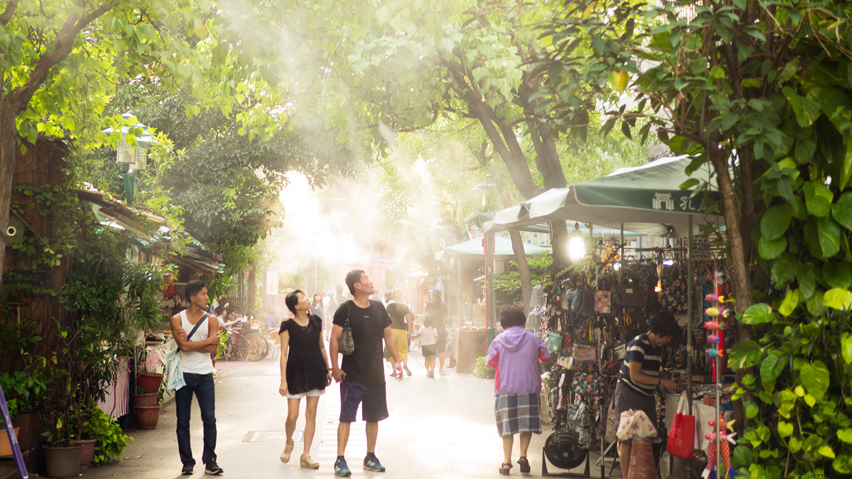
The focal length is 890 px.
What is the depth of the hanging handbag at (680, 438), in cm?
710.5
